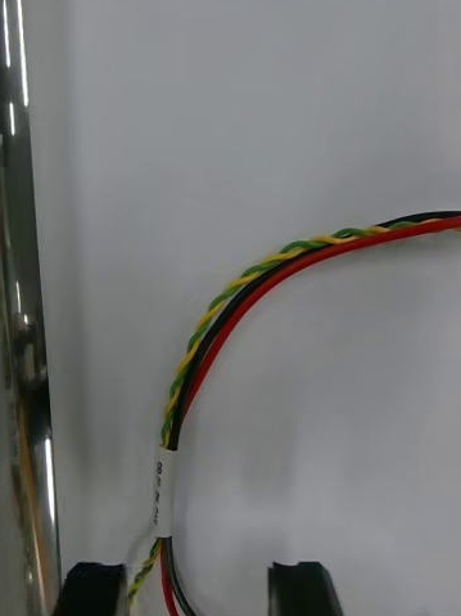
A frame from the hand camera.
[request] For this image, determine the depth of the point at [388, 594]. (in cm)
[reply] 12.2cm
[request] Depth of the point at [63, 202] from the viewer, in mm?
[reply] 103mm
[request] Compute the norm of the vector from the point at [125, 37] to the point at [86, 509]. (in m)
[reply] 0.103m
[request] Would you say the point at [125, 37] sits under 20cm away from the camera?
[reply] yes
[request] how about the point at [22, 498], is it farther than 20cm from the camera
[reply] no
